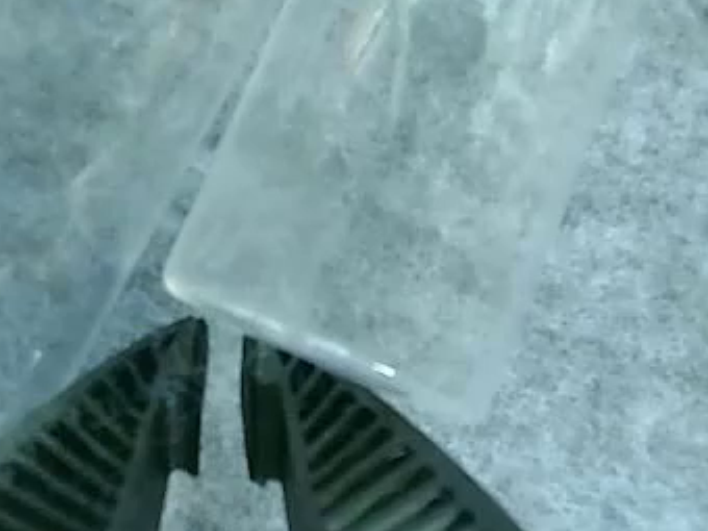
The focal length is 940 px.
### Let me know the depth of the surface at <163, 394>. Reply in plain English.
The distance from the camera to the surface at <163, 394> is 106mm.

### Now find how far the surface at <423, 19> is from the surface at <163, 394>. Reply in plain English.
A straight line from the surface at <163, 394> to the surface at <423, 19> would be 67mm long.

### How far away does the surface at <313, 140> sit from the point where this was shot? Reply in plain English.
The surface at <313, 140> appears at a camera distance of 133mm.

### The surface at <307, 213> is how far from the camera? Reply in plain English.
The surface at <307, 213> lies at roughly 133mm from the camera.

### distance camera the surface at <625, 400>
Reply in plain English.
Measured from the camera, the surface at <625, 400> is 147mm away.

### How far into the scene is the surface at <423, 19>, counting from the camera? Reply in plain English.
Looking through the camera, the surface at <423, 19> is about 137mm away.

